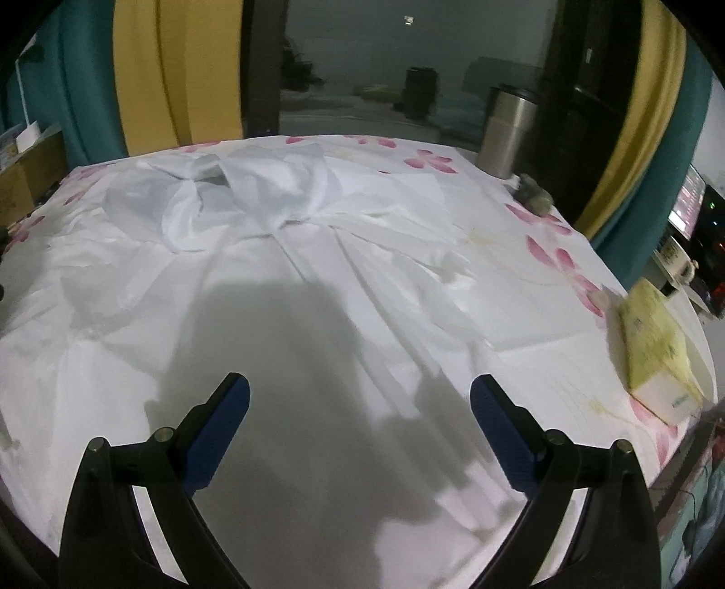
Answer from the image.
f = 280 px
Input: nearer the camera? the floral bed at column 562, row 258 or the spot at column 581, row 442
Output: The spot at column 581, row 442.
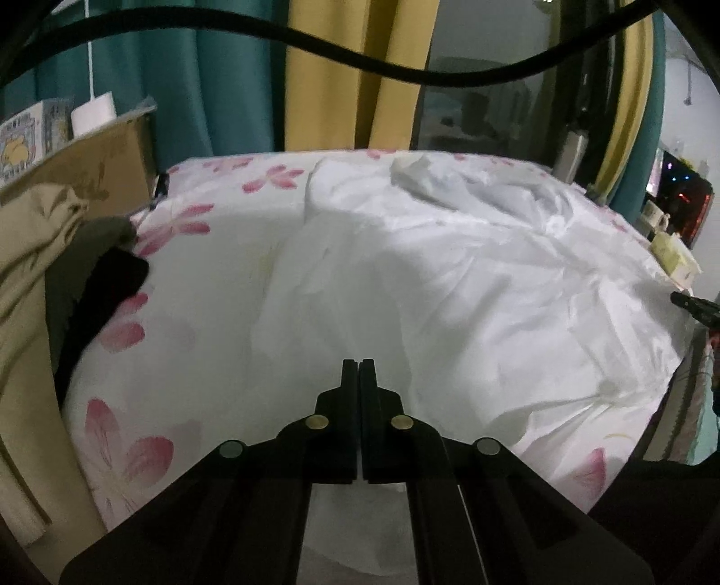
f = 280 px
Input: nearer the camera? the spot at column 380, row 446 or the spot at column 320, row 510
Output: The spot at column 380, row 446.
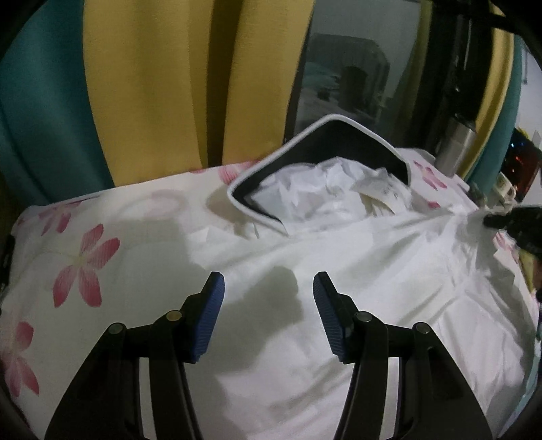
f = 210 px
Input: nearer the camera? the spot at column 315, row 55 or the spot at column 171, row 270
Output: The spot at column 171, row 270.
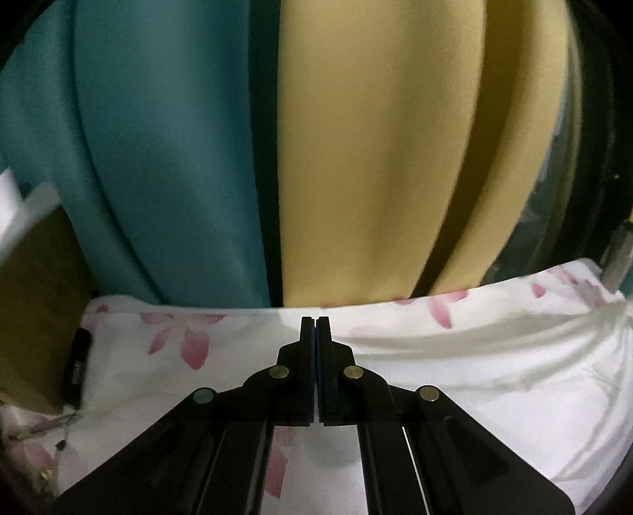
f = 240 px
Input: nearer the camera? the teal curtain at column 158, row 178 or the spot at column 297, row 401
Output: The spot at column 297, row 401.
